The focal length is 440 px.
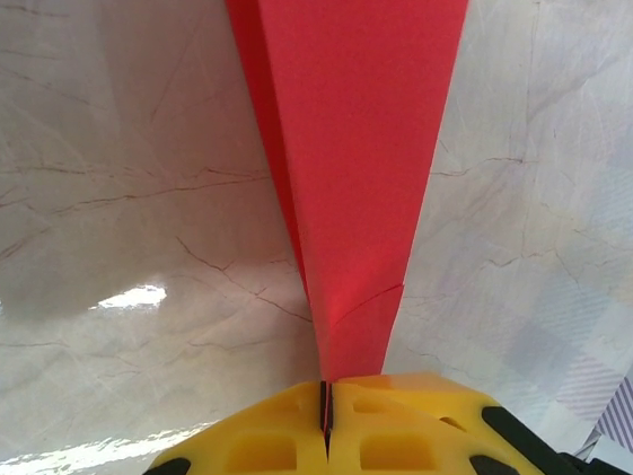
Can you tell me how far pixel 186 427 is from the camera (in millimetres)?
128

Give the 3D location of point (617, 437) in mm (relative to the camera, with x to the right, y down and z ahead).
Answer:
(411, 273, 589)

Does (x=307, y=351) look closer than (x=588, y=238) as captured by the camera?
Yes

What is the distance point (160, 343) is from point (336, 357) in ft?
0.200

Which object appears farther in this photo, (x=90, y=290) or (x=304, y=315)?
(x=304, y=315)

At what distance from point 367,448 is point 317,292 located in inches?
2.71

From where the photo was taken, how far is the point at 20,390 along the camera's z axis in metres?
0.094

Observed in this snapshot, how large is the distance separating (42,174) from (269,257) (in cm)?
5.7

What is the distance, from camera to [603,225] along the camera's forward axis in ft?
0.876

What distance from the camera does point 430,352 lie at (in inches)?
7.84

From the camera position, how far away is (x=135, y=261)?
0.098 meters

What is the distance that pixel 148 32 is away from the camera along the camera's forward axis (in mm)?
81

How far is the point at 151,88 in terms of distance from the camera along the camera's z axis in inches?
3.36

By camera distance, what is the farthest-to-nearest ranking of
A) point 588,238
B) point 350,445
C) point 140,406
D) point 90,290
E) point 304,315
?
1. point 588,238
2. point 304,315
3. point 140,406
4. point 90,290
5. point 350,445

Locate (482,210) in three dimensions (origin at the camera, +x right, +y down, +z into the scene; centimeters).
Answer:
(6.6, -1.1, 17.5)

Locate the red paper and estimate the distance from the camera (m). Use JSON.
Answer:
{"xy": [353, 138], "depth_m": 0.117}

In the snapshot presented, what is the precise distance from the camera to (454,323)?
20.1 cm

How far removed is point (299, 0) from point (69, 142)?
0.054m
